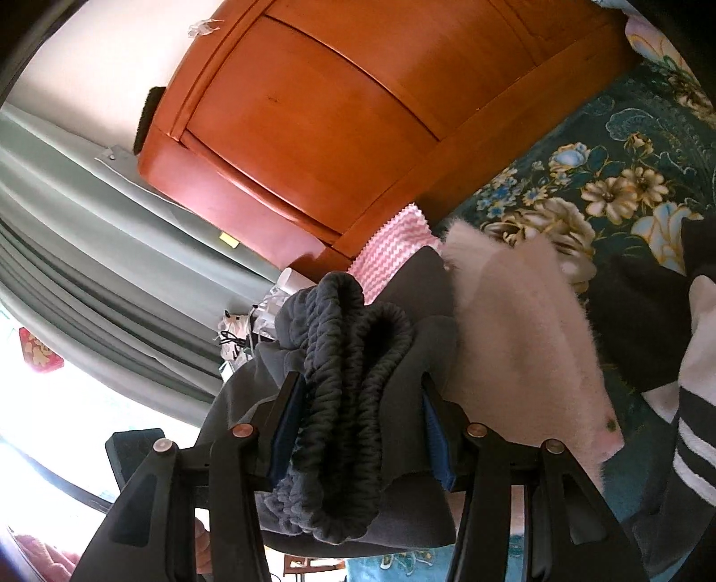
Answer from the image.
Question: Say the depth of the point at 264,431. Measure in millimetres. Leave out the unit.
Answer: 77

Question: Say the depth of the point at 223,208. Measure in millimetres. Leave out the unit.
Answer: 492

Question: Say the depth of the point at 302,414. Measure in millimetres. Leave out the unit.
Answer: 102

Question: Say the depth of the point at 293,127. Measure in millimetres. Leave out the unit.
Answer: 364

